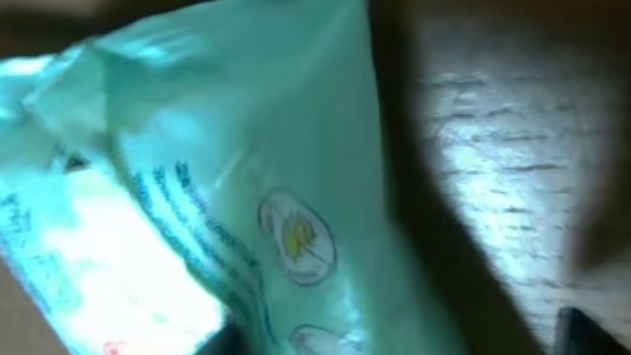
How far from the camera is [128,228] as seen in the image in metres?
0.093

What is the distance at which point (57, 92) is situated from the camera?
0.269ft

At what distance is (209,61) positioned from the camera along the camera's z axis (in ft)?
0.253

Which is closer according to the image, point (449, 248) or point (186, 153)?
point (186, 153)

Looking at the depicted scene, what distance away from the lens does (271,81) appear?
7.6cm

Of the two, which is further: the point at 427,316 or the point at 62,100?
the point at 427,316

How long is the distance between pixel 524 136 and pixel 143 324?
0.067 meters

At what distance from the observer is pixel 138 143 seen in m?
0.076

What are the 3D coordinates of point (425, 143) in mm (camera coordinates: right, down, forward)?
(17, -5, 95)

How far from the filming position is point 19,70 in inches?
4.07

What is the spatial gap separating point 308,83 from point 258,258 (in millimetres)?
24

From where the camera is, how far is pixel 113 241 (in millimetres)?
95

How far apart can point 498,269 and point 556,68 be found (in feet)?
0.126

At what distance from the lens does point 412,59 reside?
0.088 m

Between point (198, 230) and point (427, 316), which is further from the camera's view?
point (427, 316)

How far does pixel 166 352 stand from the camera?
104mm

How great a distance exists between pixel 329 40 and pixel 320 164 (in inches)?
0.64

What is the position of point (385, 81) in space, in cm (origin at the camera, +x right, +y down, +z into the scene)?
(1.1, -1.5, 9.1)

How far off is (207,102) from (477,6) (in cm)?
3.8

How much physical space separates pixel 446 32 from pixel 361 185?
0.025m

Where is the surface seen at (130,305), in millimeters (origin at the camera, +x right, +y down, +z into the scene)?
(-28, 20, 100)
